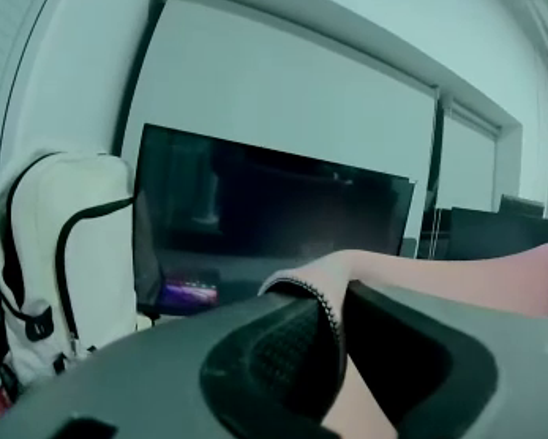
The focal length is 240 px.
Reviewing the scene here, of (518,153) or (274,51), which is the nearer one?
(274,51)

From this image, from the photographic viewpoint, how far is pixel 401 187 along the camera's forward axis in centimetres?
53.8

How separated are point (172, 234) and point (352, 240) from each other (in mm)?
380

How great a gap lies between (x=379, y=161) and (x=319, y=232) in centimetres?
59.3

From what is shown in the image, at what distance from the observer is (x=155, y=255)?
0.463 meters

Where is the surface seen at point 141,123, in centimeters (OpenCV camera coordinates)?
(-42.3, -27.3, 68.8)

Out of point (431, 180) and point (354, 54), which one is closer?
point (354, 54)

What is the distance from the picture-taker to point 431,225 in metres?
1.174

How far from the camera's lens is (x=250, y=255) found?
1.639 ft

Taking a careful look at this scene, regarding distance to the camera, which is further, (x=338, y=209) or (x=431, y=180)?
(x=431, y=180)

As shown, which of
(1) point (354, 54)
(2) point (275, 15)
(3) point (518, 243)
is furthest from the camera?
(1) point (354, 54)

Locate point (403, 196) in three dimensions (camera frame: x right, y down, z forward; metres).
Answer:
(0.325, -0.049, 0.546)

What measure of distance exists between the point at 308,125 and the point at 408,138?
509 millimetres

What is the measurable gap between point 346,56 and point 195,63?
58.2cm

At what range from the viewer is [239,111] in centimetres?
74.5

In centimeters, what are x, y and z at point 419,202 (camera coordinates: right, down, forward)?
(70.0, -5.8, 102.6)

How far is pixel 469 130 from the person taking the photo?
111.7cm

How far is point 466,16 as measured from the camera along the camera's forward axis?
0.721 meters

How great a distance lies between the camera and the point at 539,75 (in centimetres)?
106.7

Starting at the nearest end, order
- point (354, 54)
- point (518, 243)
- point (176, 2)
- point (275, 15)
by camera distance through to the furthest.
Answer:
point (518, 243) < point (176, 2) < point (275, 15) < point (354, 54)

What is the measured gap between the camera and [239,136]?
2.511 ft

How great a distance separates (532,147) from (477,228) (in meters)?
1.607

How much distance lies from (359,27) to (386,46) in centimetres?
16.0
